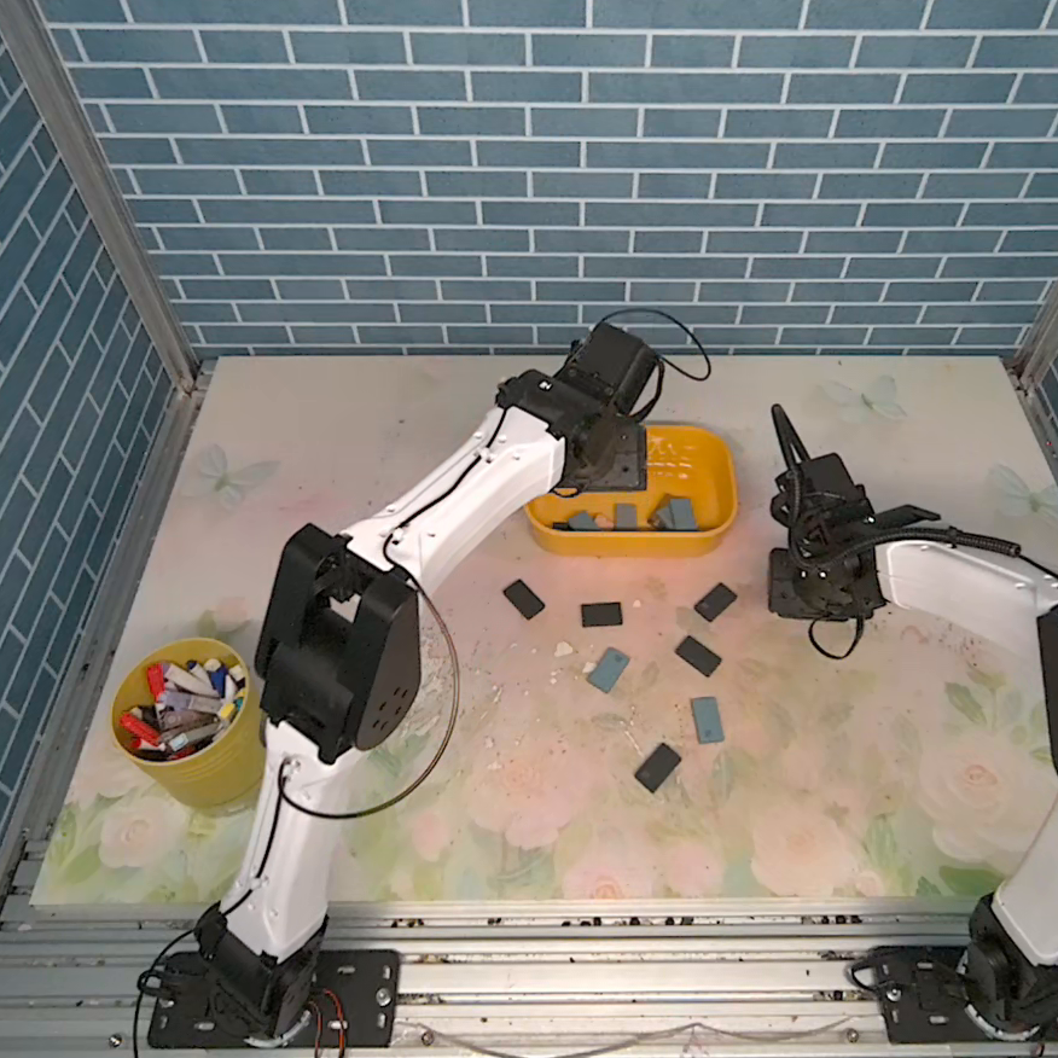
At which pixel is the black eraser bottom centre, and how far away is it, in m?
(651, 773), 0.874 m
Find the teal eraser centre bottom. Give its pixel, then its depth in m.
(709, 728), 0.901 m
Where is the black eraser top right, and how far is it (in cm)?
(720, 598), 100.0 cm
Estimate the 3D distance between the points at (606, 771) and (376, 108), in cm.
74.2
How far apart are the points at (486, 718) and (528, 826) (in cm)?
11.6
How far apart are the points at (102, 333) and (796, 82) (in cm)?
85.2
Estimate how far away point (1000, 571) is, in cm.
59.2
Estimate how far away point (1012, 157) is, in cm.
102.3
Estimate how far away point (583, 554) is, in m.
1.038
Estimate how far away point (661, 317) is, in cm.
78.1
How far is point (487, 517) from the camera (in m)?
0.618
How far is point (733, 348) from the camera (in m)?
1.260
